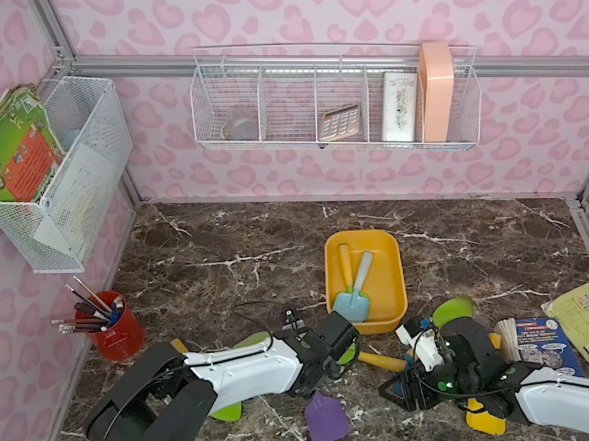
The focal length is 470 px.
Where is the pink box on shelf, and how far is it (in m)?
(437, 73), 0.827 m
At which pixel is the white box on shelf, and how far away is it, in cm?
(400, 88), 93.6 cm
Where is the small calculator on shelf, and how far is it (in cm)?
(341, 123), 96.0 cm
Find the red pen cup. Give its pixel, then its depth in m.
(117, 332), 0.883 m
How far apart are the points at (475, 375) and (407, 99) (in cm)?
54.0
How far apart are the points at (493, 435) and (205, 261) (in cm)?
71.2
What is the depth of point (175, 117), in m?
1.077
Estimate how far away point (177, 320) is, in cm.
101.0
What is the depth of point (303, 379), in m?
0.664
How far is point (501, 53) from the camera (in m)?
0.977
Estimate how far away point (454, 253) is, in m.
1.123
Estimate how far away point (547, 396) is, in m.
0.592
